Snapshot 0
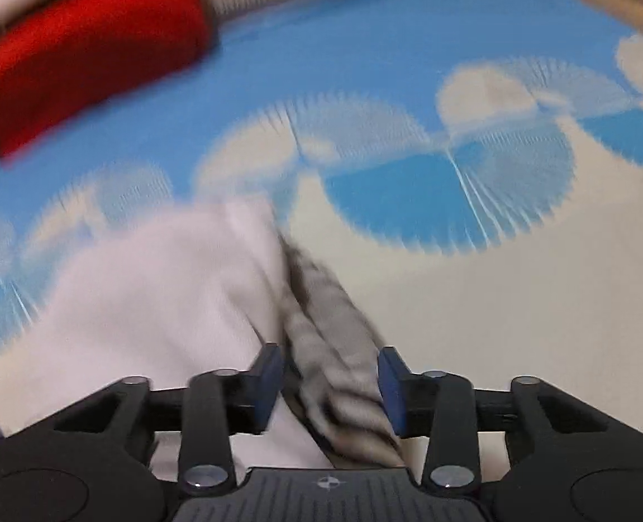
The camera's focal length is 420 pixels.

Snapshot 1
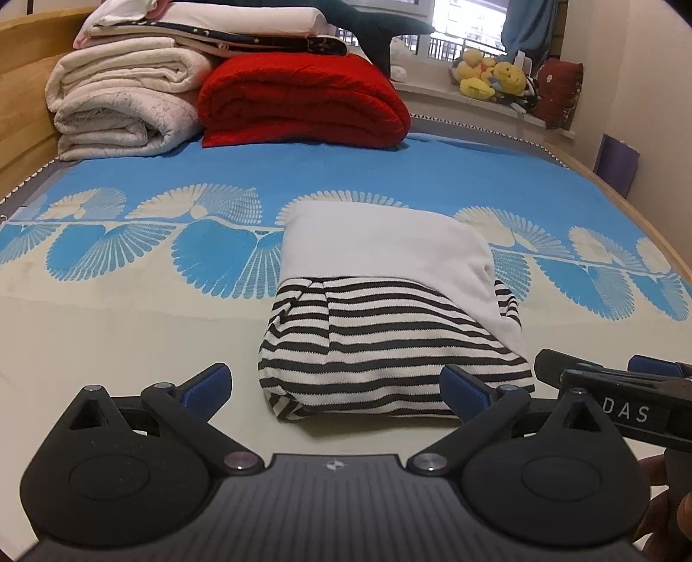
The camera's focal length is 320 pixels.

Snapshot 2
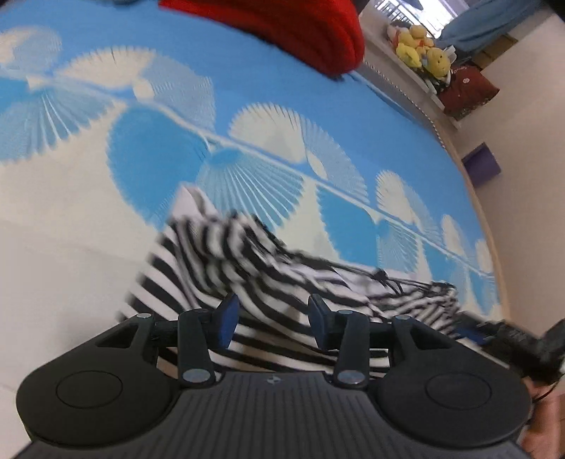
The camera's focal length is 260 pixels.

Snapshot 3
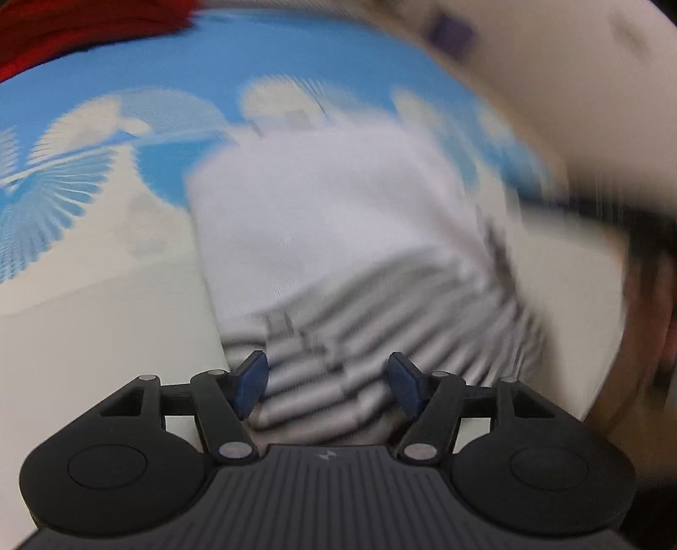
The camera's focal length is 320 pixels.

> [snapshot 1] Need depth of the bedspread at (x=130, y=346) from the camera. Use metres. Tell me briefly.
0.303 m or so.
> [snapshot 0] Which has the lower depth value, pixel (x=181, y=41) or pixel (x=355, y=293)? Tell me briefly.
Pixel (x=355, y=293) is nearer.
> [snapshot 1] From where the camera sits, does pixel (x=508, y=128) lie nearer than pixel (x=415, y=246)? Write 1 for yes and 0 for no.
0
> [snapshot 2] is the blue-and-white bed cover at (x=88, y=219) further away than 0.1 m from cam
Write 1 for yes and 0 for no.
1
